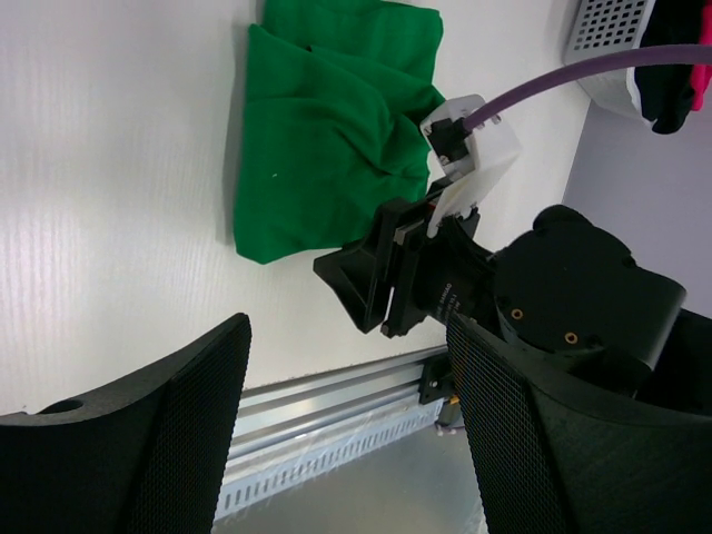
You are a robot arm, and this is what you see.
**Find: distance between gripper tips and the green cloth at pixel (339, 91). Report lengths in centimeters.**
The fingertips are 23.2 centimeters from the green cloth at pixel (339, 91).

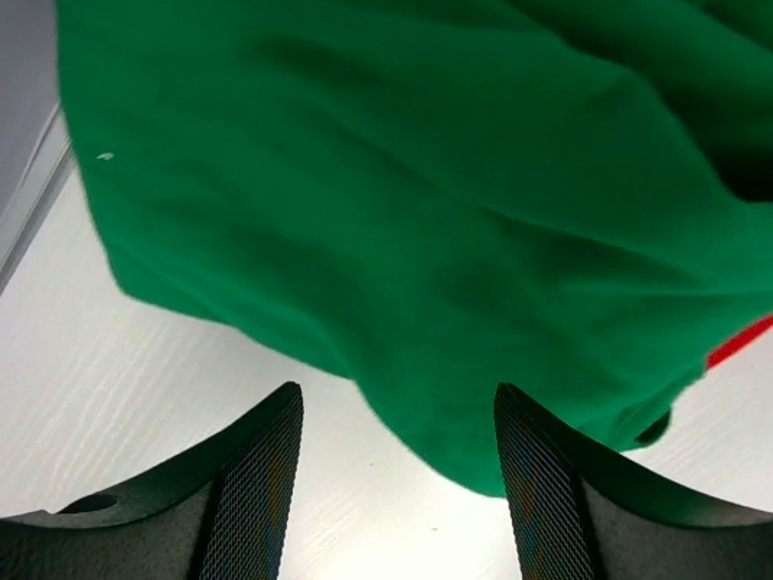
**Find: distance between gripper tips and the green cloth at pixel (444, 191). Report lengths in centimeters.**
The fingertips are 5.6 centimeters from the green cloth at pixel (444, 191).

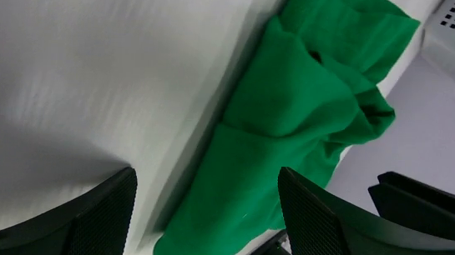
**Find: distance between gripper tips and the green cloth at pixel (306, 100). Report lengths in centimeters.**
The fingertips are 6.1 centimeters from the green cloth at pixel (306, 100).

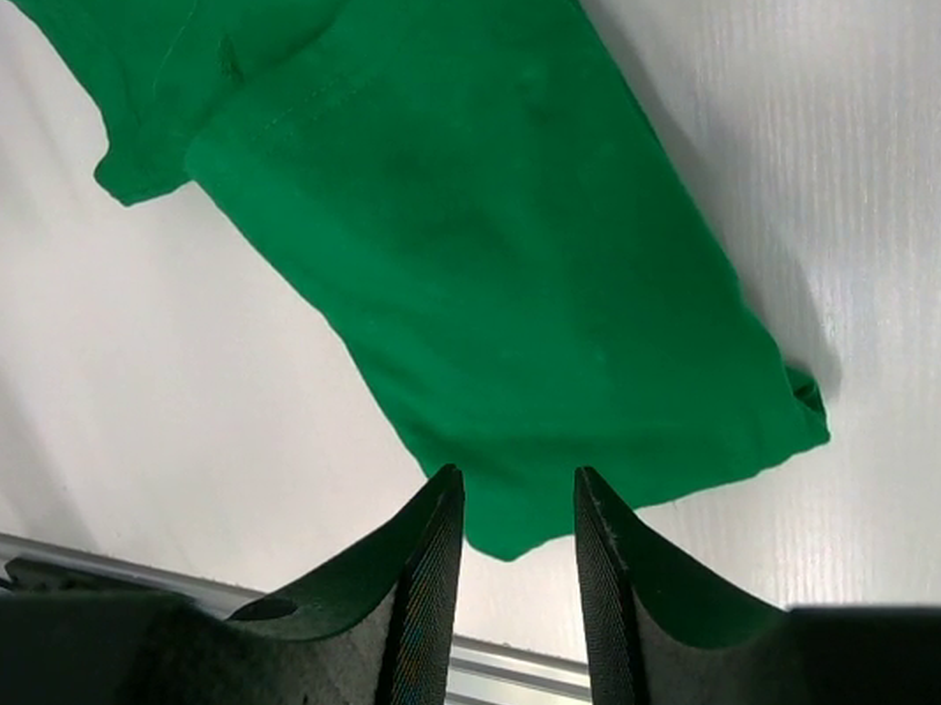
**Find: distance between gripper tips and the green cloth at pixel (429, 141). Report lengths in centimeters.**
The fingertips are 10.9 centimeters from the green cloth at pixel (429, 141).

